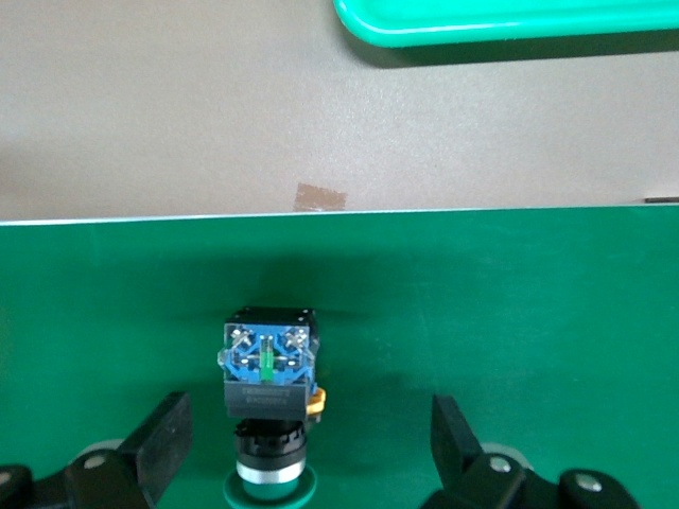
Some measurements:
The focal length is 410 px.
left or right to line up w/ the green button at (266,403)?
left
